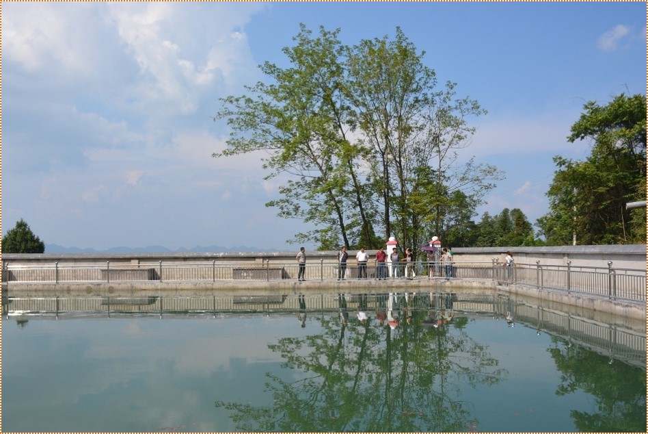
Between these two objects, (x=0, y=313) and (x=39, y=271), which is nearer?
(x=0, y=313)

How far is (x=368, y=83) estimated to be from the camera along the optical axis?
117 ft

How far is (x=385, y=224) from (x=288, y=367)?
25749 mm

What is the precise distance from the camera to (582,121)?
38031 millimetres

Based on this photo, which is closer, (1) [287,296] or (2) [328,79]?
(1) [287,296]

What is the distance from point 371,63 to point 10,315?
2473 cm

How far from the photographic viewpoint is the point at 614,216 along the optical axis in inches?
1457

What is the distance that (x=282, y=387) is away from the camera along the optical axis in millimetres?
9977

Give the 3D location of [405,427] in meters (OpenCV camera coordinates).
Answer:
(1.12, 2.89, 7.89)

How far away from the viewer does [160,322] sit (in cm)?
1775

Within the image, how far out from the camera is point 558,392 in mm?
9453

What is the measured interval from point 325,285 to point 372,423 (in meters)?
17.9

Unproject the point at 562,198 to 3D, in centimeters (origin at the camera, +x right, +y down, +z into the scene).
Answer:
(1672, -132, 4012)

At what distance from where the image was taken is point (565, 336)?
47.1 ft

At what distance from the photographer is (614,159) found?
36438 millimetres

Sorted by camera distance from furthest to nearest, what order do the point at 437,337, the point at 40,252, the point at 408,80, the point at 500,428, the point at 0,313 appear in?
the point at 40,252
the point at 408,80
the point at 0,313
the point at 437,337
the point at 500,428

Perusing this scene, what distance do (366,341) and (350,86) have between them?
24.7 meters

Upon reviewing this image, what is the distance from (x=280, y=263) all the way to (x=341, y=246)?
9.02 metres

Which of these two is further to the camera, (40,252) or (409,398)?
(40,252)

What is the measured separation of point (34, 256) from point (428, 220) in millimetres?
21672

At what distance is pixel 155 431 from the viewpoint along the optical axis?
7.73 m

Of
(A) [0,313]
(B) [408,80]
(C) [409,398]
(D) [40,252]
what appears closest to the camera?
(C) [409,398]

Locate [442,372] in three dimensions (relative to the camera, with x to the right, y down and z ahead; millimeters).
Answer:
(2299, 3001, 11117)
